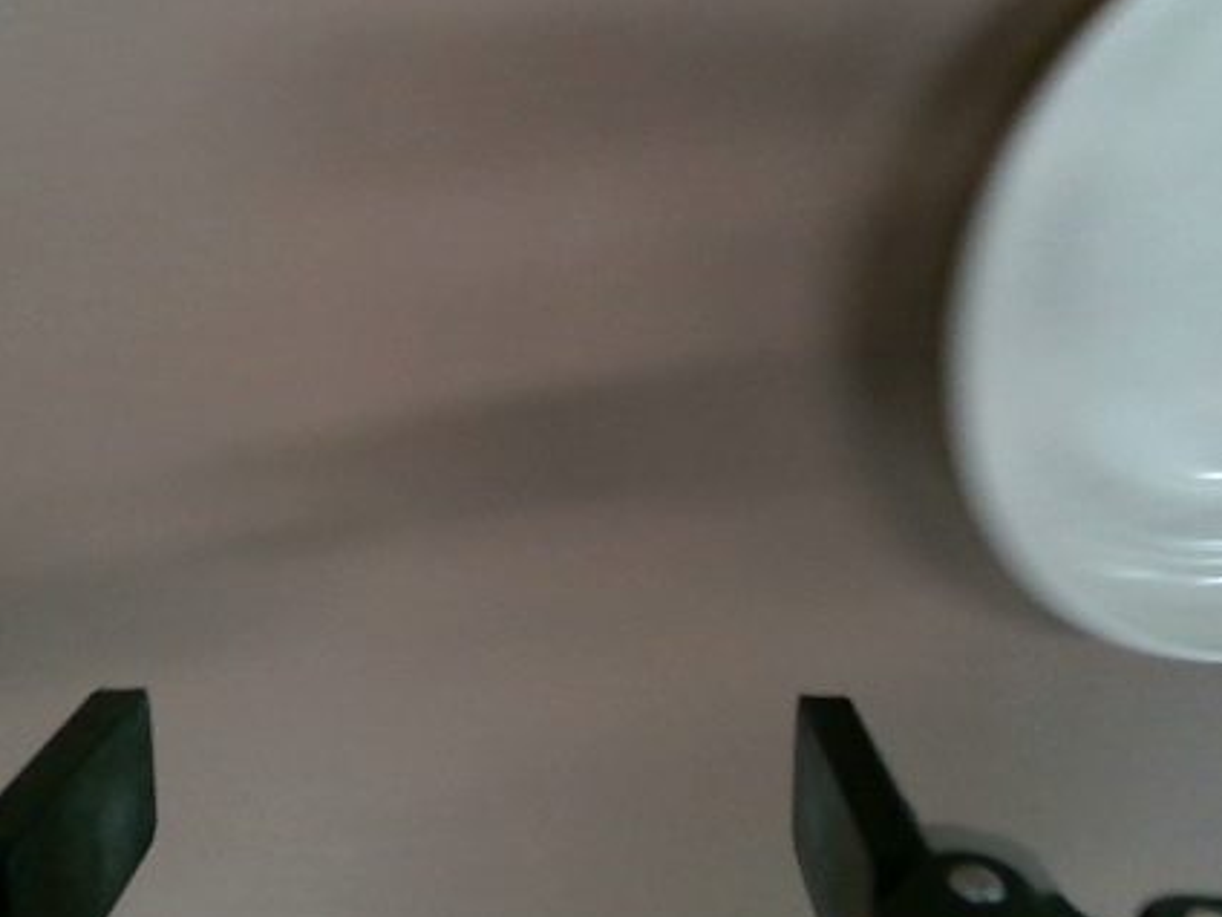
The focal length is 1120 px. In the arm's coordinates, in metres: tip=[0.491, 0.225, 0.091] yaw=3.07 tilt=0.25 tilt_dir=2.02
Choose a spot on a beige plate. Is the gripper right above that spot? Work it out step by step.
Beige plate: pixel (1185, 312)
Going straight down, the gripper lands at: (451, 439)
Offset right in the picture ≈ 0.176 m
Offset up in the picture ≈ 0.024 m
Picture right, in the arm's axes = (cos(yaw), sin(yaw)) = (cos(3.07), sin(3.07)) = (-0.997, 0.072)
Picture up, in the arm's axes = (-sin(yaw), cos(yaw)) = (-0.072, -0.997)
Move = offset right · picture right + offset up · picture up = 0.176 · (-0.997, 0.072) + 0.024 · (-0.072, -0.997) = (-0.177, -0.011) m
Goal = tip + move = (0.491, 0.225) + (-0.177, -0.011) = (0.314, 0.214) m
Length of the move = √((-0.177)² + (-0.011)²) = 0.177 m
Lined up (within 0.02 m)? 0.177 ≥ 0.02, so no
